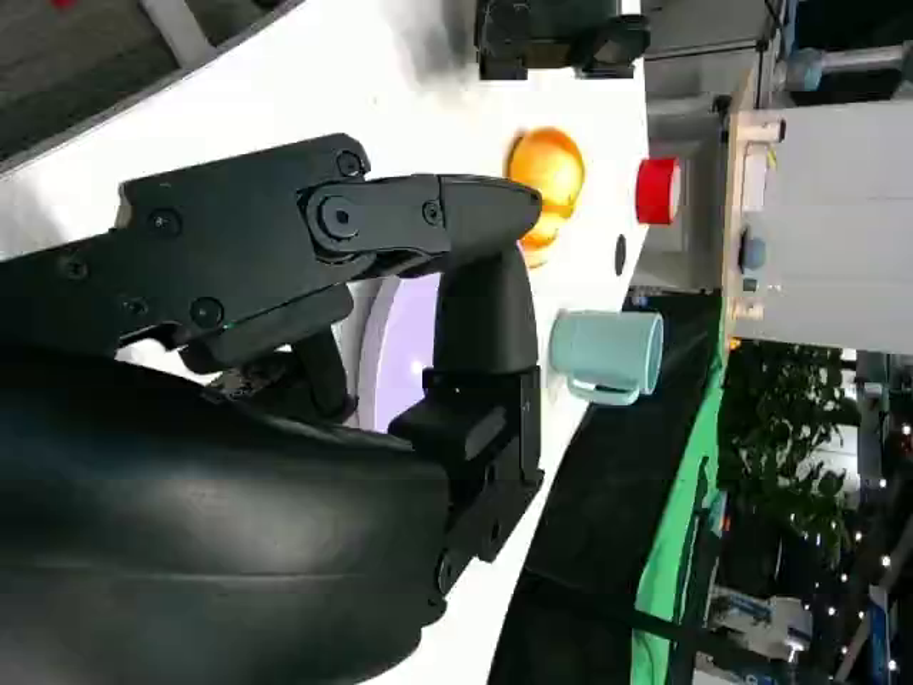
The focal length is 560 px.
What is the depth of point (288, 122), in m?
0.23
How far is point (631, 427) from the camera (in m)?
1.02
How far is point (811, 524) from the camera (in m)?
3.52
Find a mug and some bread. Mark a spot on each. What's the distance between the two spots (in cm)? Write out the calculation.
Mug: pixel (605, 354), depth ≈ 52.2 cm
Bread: pixel (551, 179), depth ≈ 41.1 cm
Offset across the image ≈ 14.8 cm
Depth offset = 52.2 − 41.1 = 11.1 cm
Distance = √(offset across the image² + depth offset²) = √(14.8² + 11.1²) = 18.5 cm
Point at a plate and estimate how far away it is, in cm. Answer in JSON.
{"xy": [407, 343], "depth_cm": 32.3}
